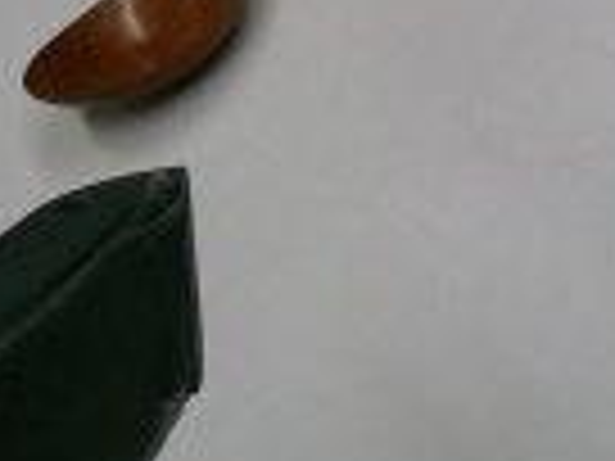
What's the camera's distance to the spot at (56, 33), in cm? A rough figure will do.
about 29 cm
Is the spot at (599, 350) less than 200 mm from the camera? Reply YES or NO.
YES
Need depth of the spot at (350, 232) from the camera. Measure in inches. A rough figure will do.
about 8 in
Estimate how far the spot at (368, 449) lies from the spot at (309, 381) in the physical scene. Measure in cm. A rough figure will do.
about 2 cm
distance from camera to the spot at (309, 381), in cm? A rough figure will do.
about 19 cm
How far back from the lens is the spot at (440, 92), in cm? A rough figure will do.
about 23 cm
